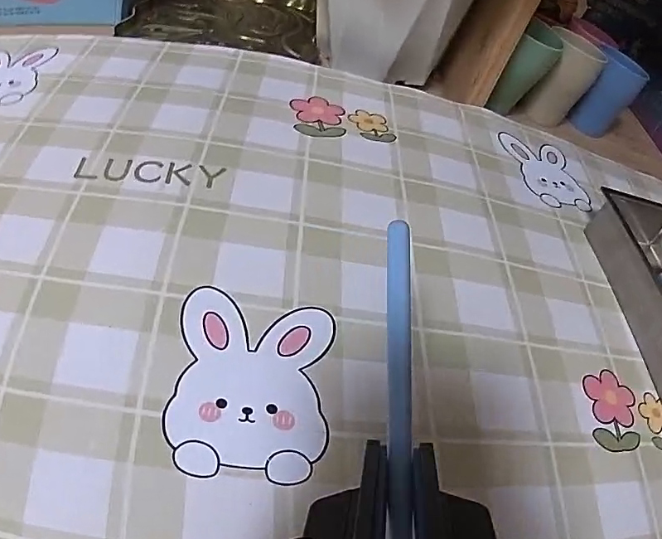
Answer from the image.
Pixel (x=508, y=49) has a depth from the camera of 0.40 m.
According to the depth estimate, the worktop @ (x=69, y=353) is 0.21 m from the camera.
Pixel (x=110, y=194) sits 0.27 m from the camera.
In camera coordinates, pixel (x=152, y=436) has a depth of 0.19 m.
